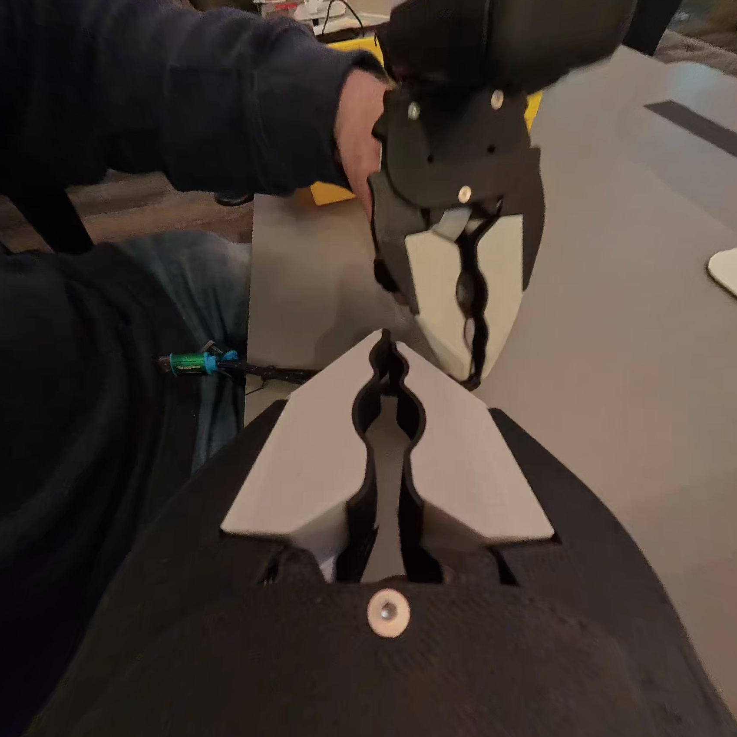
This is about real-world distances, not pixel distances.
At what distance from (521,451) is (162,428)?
10.80 inches

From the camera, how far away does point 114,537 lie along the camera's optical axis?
0.756ft

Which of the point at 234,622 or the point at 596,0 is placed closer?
the point at 234,622

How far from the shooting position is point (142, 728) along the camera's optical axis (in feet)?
0.13

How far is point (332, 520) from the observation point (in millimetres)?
67

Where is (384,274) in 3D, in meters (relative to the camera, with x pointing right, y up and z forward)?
(0.010, 0.055, 0.201)

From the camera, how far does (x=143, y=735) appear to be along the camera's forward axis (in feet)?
0.13

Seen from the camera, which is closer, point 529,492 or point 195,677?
point 195,677

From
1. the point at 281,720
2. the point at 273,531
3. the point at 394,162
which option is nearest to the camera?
the point at 281,720

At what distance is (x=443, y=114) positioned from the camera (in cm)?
15.9

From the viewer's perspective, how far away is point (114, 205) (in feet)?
6.50

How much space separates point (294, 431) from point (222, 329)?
309 mm

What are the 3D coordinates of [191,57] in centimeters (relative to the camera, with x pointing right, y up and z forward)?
(-10.9, 19.5, 22.8)

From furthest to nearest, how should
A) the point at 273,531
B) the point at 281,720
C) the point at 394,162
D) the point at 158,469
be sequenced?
the point at 158,469, the point at 394,162, the point at 273,531, the point at 281,720

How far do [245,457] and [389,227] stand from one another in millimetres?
135

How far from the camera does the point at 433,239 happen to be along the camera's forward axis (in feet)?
0.58

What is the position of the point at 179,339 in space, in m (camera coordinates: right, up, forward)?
(-0.166, 0.026, 0.321)

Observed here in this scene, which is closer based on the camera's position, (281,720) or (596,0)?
(281,720)

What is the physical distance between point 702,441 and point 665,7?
1.15 meters

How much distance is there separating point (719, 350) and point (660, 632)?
0.30m

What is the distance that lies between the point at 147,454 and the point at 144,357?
77 millimetres

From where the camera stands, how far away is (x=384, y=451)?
0.23 meters

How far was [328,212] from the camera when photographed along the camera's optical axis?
42.0cm
